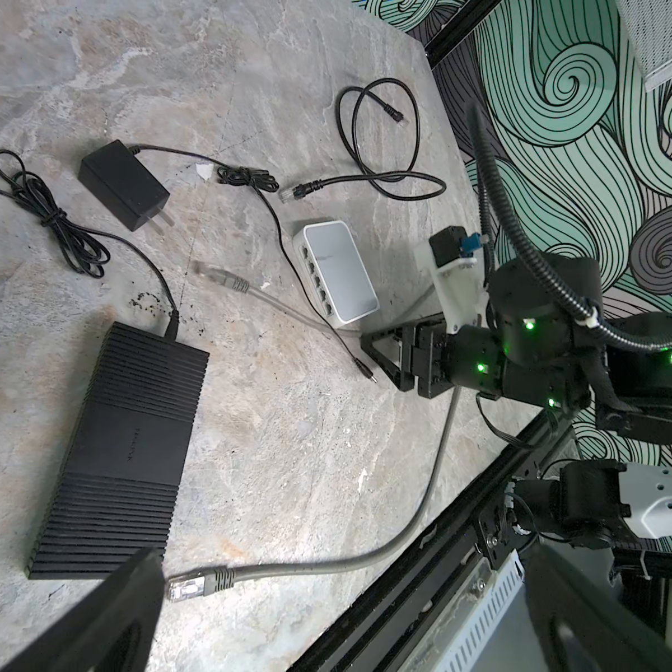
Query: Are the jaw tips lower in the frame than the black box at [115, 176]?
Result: yes
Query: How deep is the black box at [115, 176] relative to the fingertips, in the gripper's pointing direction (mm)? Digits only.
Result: 235
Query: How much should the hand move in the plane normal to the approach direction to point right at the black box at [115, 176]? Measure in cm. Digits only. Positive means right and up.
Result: (-16.2, 6.8)
